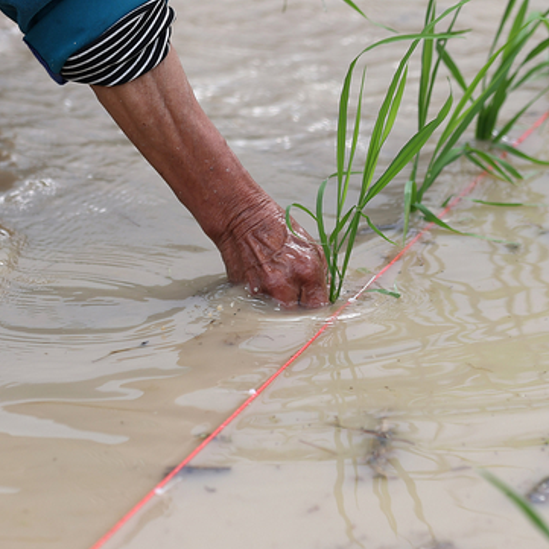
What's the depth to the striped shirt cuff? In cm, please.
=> The striped shirt cuff sits about 126 cm away.
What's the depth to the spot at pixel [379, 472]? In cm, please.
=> The spot at pixel [379, 472] sits about 110 cm away.
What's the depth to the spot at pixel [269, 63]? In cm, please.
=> The spot at pixel [269, 63] sits about 183 cm away.
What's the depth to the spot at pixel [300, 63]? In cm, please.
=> The spot at pixel [300, 63] sits about 183 cm away.
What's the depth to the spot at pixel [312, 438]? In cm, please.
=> The spot at pixel [312, 438] sits about 113 cm away.
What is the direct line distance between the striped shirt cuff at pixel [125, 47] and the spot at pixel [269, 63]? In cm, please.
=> roughly 59 cm
